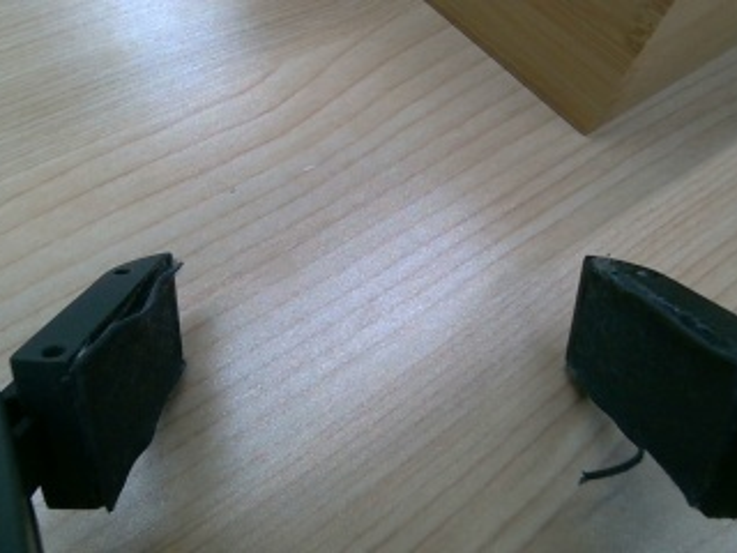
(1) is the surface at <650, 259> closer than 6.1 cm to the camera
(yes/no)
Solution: no
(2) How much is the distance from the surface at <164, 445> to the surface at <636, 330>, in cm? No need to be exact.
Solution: 8 cm
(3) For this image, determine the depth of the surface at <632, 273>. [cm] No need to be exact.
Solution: 8 cm
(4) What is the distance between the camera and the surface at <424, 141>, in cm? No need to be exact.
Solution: 13 cm
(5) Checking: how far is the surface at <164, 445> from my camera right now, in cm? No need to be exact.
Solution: 9 cm
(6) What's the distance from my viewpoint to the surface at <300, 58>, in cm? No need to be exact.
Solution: 14 cm
